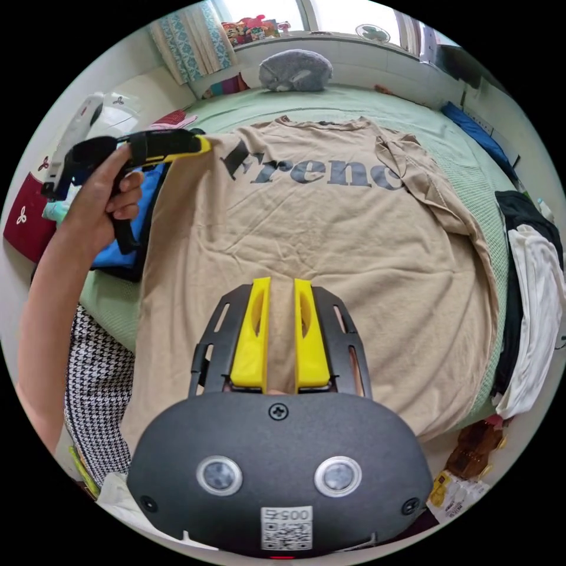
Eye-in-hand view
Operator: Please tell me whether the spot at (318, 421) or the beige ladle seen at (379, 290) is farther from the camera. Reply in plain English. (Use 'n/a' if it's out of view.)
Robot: n/a
Operator: So how far away from us is the beige shirt seen at (330, 236) in this picture? Reply in plain English. (Use 'n/a' if it's out of view.)
Robot: Its depth is about 0.181 metres.
Operator: Let me know the depth of the spot at (312, 196). Reply in plain English.
Robot: About 0.203 metres from the camera.
